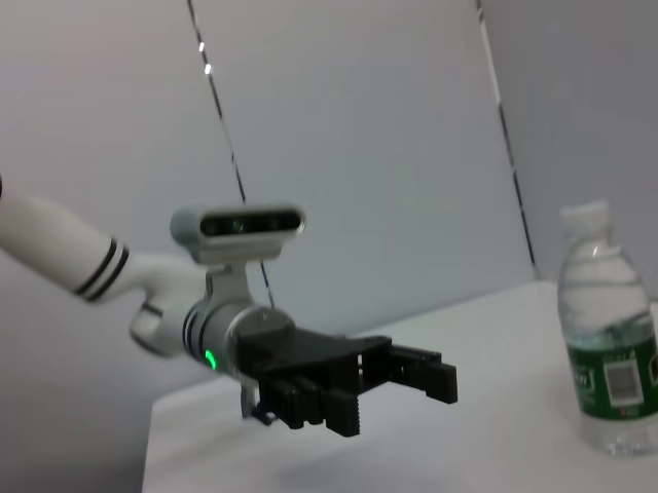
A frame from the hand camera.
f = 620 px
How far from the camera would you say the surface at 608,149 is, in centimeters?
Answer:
roughly 74.9 cm
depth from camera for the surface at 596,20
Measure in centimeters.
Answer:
roughly 70.9 cm
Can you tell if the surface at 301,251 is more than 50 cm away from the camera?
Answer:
yes
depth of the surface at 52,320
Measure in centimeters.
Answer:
roughly 82.8 cm
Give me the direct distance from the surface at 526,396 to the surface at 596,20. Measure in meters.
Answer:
roughly 0.433 m
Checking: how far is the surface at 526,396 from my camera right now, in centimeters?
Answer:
roughly 57.4 cm
